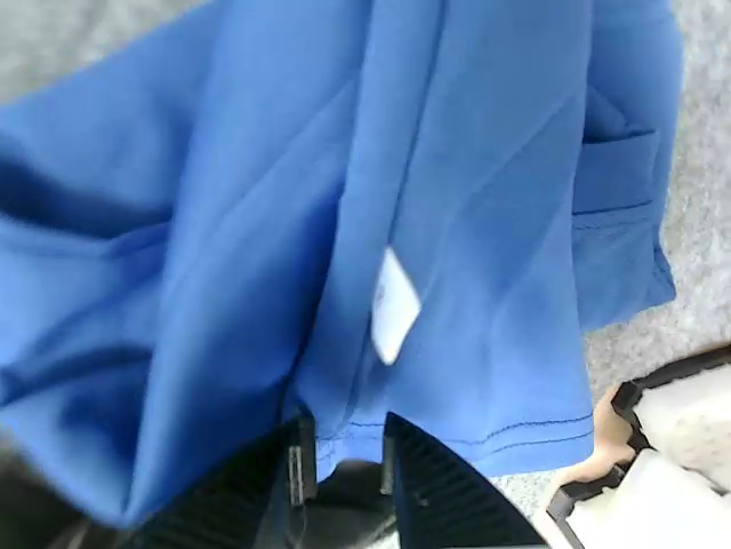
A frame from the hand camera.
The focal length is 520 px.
So how far away from us is the spot at column 47, row 76 in this picture?
A: 0.20 m B: 0.72 m C: 0.38 m D: 0.11 m
D
So how far away from us is the spot at column 529, row 443 in this picture?
A: 0.08 m B: 0.34 m C: 0.04 m D: 0.17 m
D
So how far away from us is the spot at column 371, row 125 in this picture?
A: 0.25 m B: 0.54 m C: 1.18 m D: 0.11 m
D
So how far away from us is the spot at column 631, row 159 in this picture?
A: 0.07 m B: 0.04 m C: 0.15 m
C
So how far away from us is the spot at column 394, row 134 in this picture?
A: 0.12 m B: 0.04 m C: 0.07 m
A
